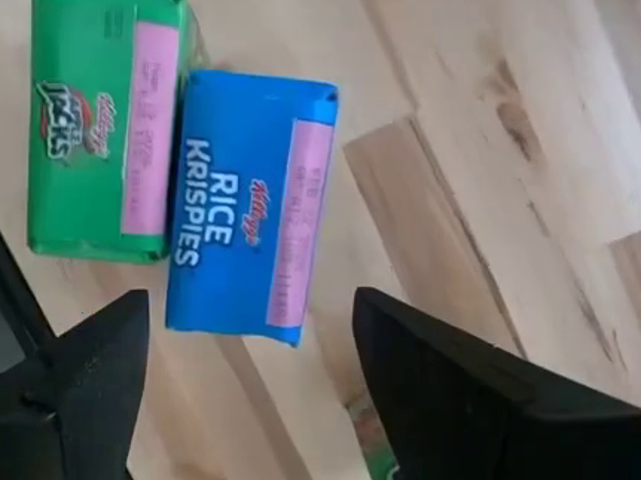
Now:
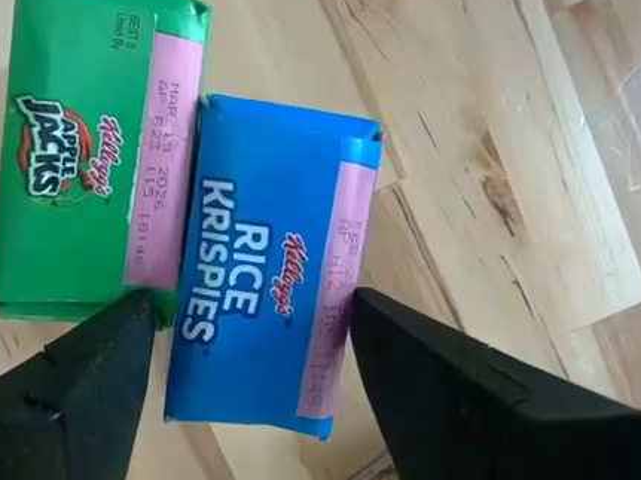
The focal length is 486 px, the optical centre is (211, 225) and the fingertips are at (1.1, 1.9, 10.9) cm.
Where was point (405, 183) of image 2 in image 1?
[419, 112]
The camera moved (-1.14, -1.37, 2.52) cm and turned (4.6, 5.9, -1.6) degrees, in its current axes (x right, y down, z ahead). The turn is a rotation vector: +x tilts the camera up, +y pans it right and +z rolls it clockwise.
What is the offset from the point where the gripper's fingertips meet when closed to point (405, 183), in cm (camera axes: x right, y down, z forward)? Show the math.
In image 1: (419, 112)
Lens distortion: small
Without the rotation = (419, 112) rotated by (-4.6, -5.9, 1.6) degrees = (362, 161)
Disparity in x = 362 - 405 = -43 px
Pixels from centre = 362 - 211 = 151 px
Depth = (focal length * move right - pixels from centre * move ahead) / disparity = (486 * (-1.14) - 151 * 2.52) / (-43) = (-554.04 - 380.52) / (-43) = -934.56 / (-43) = 21.7 cm
Right of the camera = (x - centre x) * depth / focal length = (405 - 211) * 21.7 / 486 = 8.7 cm
Down from the camera = (y - centre y) * depth / focal length = (183 - 225) * 21.7 / 486 = -1.9 cm
Offset = (right, down, depth) - fingertips = (8.7, -1.9, 21.7) - (1.1, 1.9, 10.9) = (7.6, -3.8, 10.8) cm
Between the fingers? no
